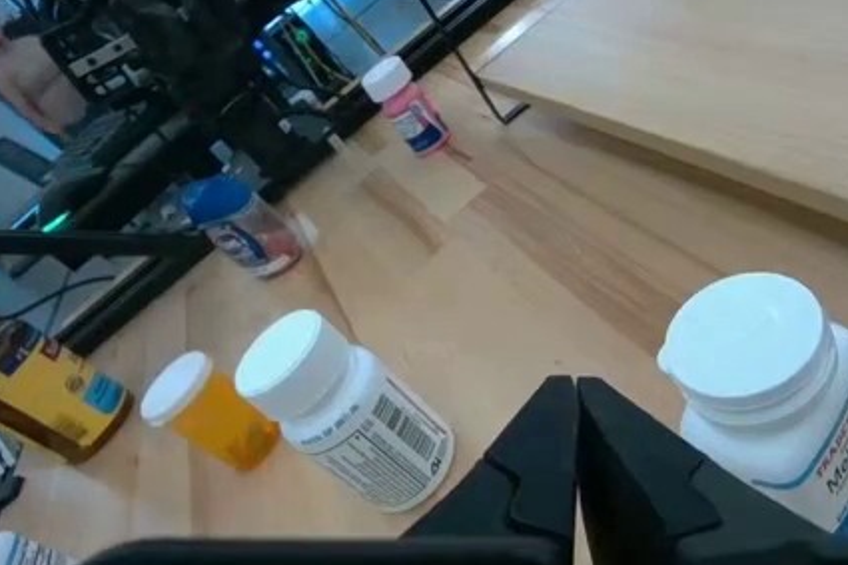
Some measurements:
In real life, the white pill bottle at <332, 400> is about 10 cm long.
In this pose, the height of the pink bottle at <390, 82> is 8 cm.
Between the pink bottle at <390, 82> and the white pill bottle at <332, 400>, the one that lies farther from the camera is the pink bottle.
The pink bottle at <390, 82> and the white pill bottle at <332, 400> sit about 34 cm from each other.
